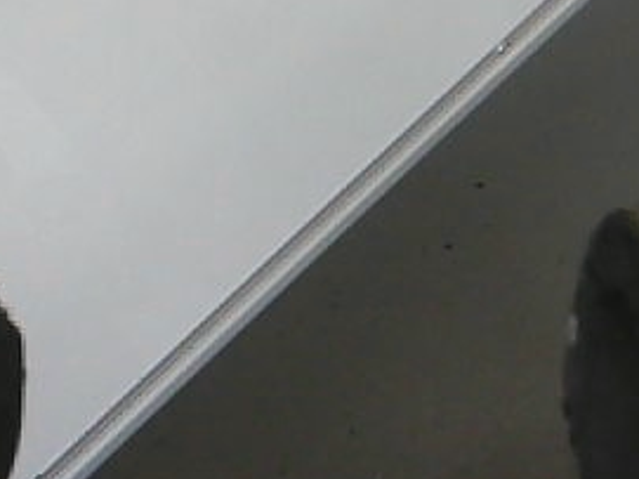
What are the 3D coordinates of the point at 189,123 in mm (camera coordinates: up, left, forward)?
(38, 43, 382)

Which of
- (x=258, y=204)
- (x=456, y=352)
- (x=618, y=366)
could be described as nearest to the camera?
(x=618, y=366)

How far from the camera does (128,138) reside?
371 millimetres

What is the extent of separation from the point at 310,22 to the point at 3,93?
0.355 ft

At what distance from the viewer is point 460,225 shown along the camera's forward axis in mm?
1085

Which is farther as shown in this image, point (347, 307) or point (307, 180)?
point (347, 307)

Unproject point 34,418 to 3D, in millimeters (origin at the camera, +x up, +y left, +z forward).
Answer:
(-62, 99, 416)

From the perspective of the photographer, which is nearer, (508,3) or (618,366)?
(618,366)

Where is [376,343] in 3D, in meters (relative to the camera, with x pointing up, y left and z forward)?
(-0.091, -0.050, 1.063)

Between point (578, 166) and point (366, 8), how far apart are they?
726 millimetres

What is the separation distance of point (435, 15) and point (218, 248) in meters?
0.117

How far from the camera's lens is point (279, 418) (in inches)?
41.40

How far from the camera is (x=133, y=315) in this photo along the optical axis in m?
0.416

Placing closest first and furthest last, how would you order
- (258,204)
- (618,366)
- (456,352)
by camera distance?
1. (618,366)
2. (258,204)
3. (456,352)

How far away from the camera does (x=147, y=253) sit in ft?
1.326

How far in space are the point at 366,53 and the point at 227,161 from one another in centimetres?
6.4

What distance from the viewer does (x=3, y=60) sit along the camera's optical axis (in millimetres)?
330

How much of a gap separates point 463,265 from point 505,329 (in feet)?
0.220

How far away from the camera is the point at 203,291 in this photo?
433 millimetres

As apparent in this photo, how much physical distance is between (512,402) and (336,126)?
0.669 m

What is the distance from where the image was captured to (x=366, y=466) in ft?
3.415

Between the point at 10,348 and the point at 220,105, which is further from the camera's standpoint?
the point at 220,105

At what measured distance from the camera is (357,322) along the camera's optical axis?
1068 millimetres
